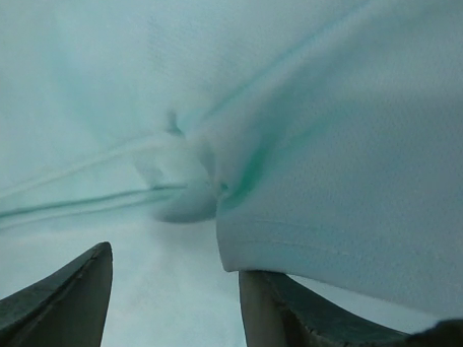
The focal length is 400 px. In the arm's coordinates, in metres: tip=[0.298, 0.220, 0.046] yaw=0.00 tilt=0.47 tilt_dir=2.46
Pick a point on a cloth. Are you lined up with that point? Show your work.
Cloth: pixel (295, 119)
Where the gripper would land: (199, 214)
Gap right in the picture ≈ 0.035 m
Gap up in the picture ≈ 0.049 m
Picture right, in the arm's axes = (cos(yaw), sin(yaw)) = (cos(0.00), sin(0.00)) = (1.000, 0.000)
Picture up, in the arm's axes = (-sin(yaw), cos(yaw)) = (0.000, 1.000)
Move = gap right · picture right + gap up · picture up = 0.035 · (1.000, 0.000) + 0.049 · (0.000, 1.000) = (0.035, 0.049) m
Goal = tip + move = (0.298, 0.220) + (0.035, 0.049) = (0.333, 0.269) m
Distance to move = √(0.035² + 0.049²) = 0.060 m
Lined up (within 0.02 m)? 0.060 ≥ 0.02, so no
